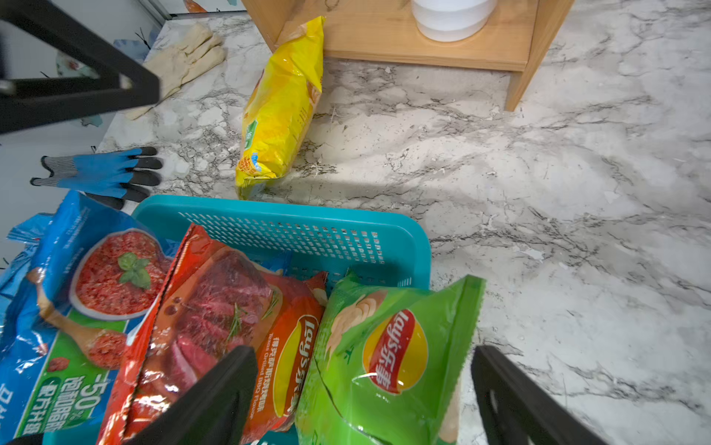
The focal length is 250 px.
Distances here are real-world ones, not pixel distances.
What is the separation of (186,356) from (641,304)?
402 mm

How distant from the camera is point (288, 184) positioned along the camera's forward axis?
387mm

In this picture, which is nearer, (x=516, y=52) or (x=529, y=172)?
(x=516, y=52)

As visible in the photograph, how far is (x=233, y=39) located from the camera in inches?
20.59

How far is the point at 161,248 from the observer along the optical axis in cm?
21.0

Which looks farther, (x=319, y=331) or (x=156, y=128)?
(x=156, y=128)

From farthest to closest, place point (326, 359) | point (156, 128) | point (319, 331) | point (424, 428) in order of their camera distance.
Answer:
point (156, 128)
point (319, 331)
point (326, 359)
point (424, 428)

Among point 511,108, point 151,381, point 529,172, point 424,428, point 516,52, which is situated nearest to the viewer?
point 424,428

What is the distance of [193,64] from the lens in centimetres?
51.5

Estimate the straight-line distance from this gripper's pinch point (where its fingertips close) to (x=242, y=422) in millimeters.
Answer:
45

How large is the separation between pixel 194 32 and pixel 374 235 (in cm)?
62.5

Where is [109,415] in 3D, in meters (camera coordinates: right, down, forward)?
(-0.133, 0.097, 0.133)

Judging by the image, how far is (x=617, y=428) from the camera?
23.0 centimetres

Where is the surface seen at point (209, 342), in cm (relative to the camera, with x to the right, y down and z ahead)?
(-9.1, 7.0, 15.3)

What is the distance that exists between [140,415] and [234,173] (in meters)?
0.34

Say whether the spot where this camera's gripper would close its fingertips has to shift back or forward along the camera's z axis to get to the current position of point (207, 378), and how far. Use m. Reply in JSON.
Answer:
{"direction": "back", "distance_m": 0.019}

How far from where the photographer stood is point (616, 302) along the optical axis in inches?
10.07

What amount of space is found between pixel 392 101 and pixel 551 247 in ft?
0.93

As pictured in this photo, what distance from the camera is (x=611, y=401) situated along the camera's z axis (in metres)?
0.24

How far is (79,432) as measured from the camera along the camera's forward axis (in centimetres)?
17.7

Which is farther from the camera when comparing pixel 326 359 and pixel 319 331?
pixel 319 331

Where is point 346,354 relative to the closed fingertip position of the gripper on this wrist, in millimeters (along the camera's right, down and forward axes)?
(-7, 25, 57)

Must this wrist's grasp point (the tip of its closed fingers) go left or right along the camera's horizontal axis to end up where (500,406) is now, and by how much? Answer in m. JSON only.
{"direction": "right", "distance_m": 0.041}

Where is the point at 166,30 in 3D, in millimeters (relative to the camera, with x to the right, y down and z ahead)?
(-458, -424, 592)

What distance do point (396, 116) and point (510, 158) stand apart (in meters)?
0.17

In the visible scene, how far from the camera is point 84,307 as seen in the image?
0.541ft

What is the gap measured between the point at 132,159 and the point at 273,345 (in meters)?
0.49
